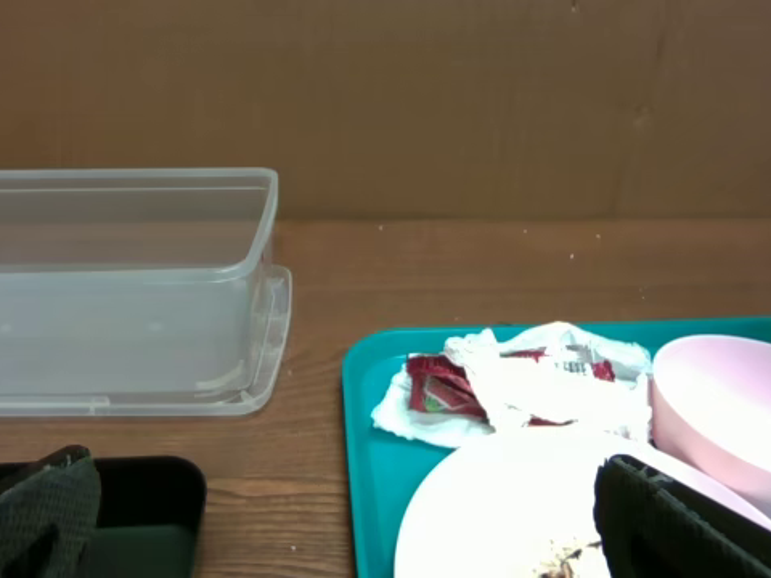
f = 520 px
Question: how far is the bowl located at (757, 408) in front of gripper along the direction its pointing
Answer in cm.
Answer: 18.6 centimetres

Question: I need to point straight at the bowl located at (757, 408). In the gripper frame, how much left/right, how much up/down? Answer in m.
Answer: 0.254 metres right, 0.135 metres down

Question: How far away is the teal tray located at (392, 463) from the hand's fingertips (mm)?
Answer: 217 millimetres

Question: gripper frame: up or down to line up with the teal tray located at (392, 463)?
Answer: down

